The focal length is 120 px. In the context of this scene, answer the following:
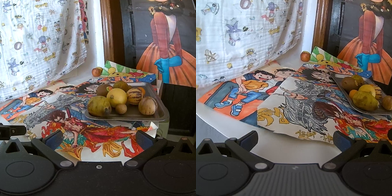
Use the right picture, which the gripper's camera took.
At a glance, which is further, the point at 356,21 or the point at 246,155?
the point at 356,21

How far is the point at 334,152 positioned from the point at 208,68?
0.301m

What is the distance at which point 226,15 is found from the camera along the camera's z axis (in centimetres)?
19.5

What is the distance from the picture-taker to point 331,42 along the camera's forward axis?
900 millimetres

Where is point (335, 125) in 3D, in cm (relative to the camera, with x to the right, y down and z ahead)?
(7.3, 4.7, 19.6)

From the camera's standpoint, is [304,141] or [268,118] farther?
[268,118]

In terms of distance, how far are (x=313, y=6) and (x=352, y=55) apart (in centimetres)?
52.9

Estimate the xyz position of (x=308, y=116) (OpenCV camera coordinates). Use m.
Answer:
(0.027, 0.035, 0.217)

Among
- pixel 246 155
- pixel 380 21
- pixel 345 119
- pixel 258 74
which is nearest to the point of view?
pixel 246 155

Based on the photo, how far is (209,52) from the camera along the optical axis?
0.657ft

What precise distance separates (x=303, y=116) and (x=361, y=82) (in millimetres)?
271

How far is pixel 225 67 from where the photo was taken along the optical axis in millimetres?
256

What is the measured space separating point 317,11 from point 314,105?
0.721 metres

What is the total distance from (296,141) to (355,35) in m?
1.019

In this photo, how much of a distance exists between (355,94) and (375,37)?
91.0cm

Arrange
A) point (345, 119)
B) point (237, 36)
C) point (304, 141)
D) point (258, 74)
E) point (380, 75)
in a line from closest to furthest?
point (304, 141) → point (345, 119) → point (237, 36) → point (258, 74) → point (380, 75)

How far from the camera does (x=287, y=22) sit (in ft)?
1.580

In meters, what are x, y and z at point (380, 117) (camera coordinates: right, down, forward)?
(0.235, 0.051, 0.253)

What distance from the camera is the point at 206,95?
23.4 cm

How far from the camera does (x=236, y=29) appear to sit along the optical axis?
0.241 metres

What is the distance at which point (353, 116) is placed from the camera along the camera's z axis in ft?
0.806

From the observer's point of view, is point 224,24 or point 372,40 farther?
point 372,40

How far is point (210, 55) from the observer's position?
205 millimetres
